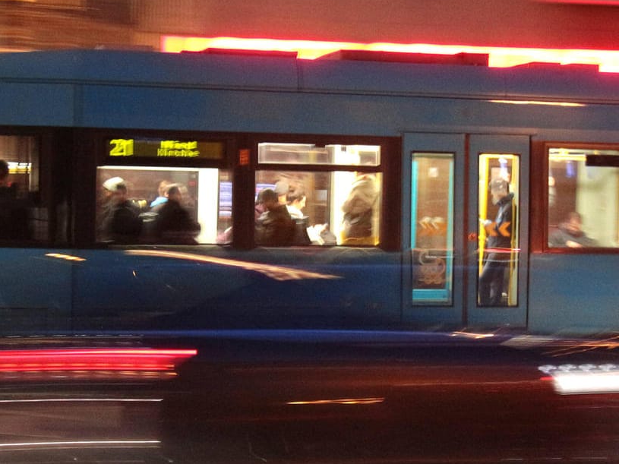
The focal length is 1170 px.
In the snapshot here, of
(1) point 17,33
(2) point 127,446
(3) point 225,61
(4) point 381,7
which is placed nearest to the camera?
(2) point 127,446

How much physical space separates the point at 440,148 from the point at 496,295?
162cm

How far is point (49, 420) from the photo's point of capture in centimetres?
797

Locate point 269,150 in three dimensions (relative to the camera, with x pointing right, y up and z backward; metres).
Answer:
(-0.40, 0.82, -11.71)

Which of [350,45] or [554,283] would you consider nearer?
[554,283]

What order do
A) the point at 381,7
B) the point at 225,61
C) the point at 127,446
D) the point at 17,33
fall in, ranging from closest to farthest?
1. the point at 127,446
2. the point at 225,61
3. the point at 381,7
4. the point at 17,33

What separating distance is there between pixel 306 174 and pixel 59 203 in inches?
96.3

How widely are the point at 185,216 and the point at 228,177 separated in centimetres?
58

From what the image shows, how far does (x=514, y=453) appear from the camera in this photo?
7.43m

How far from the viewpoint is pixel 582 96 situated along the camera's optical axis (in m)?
12.2

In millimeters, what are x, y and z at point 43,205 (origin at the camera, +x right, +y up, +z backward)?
(-2575, 261, -11386)

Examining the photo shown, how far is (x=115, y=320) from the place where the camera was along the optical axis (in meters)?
11.4

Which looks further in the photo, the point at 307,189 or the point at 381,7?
the point at 381,7

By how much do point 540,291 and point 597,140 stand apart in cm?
170

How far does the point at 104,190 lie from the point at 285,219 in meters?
1.81

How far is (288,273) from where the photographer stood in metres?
11.6

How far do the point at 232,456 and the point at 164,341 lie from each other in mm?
1456

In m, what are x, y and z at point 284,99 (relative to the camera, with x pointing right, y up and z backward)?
(-0.25, 1.33, -11.74)

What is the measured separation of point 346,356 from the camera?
8782 millimetres

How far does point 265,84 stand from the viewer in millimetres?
11706

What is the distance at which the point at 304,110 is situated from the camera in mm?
11775

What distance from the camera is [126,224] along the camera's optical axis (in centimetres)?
1145

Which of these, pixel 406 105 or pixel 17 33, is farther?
pixel 17 33
